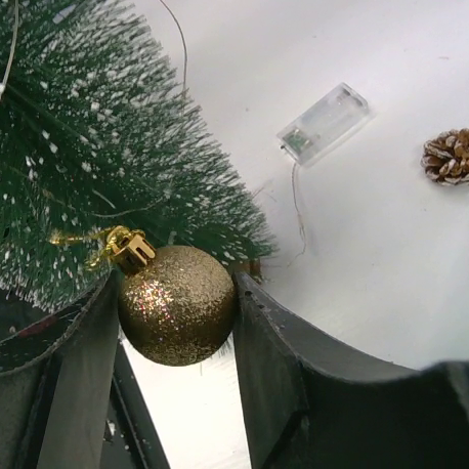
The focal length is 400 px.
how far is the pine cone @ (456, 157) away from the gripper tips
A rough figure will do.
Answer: The fingertips are 260 mm from the pine cone @ (456, 157).
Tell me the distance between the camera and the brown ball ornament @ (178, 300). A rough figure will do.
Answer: 127 mm.
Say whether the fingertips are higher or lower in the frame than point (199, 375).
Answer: In the frame, the fingertips appear higher than point (199, 375).
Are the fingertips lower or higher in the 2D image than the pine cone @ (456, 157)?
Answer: The fingertips are lower in the 2D image.
